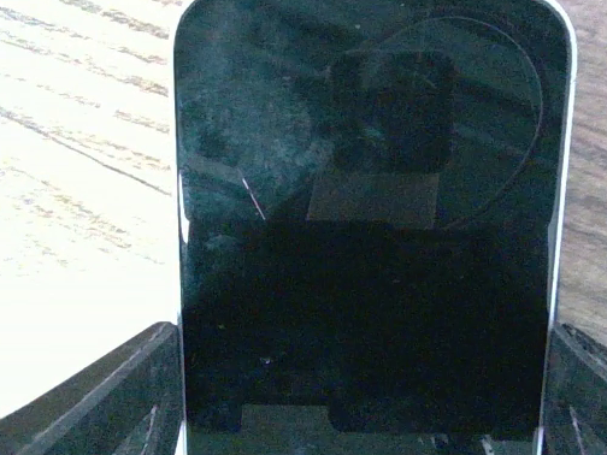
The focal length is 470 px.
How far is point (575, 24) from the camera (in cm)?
14.2
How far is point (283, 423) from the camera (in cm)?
9.0
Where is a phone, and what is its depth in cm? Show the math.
Position in the image: (372, 135)
Endpoints: (180, 228), (559, 228)
Size in the image = 559 - 180 = 379 px
Actual size ≈ 7.2 cm
Distance = focal length * actual size / size in the image = 470 * 7.2 / 379 = 8.9 cm
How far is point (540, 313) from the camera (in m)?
0.09
